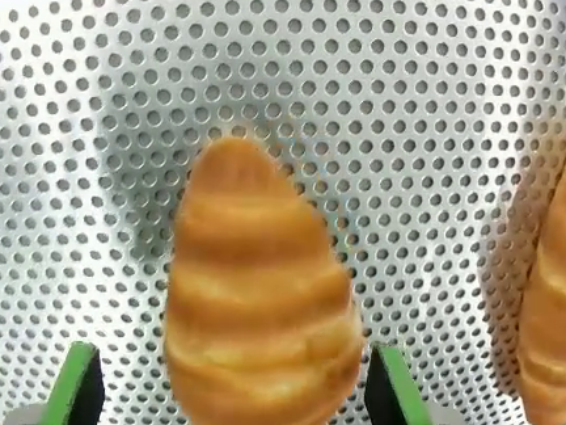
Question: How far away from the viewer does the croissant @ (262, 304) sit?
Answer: 13.5 centimetres

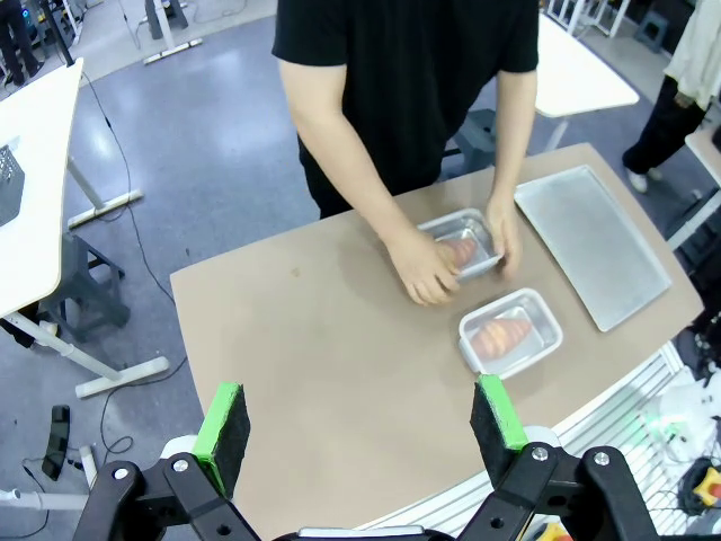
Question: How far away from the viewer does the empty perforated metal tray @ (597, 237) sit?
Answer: 89.4 centimetres

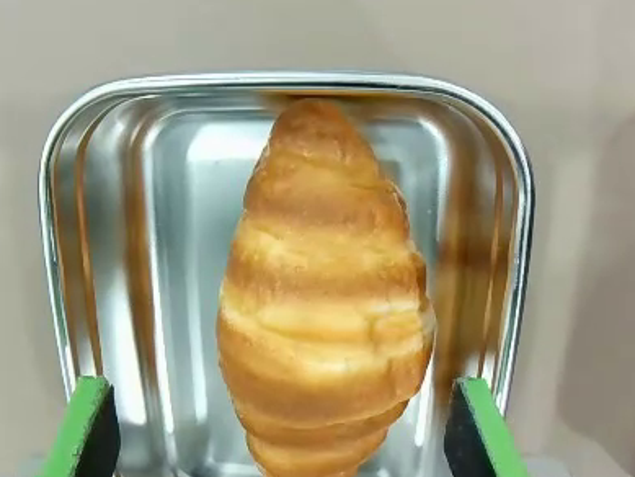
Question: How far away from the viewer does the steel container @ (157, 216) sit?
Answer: 20.1 centimetres

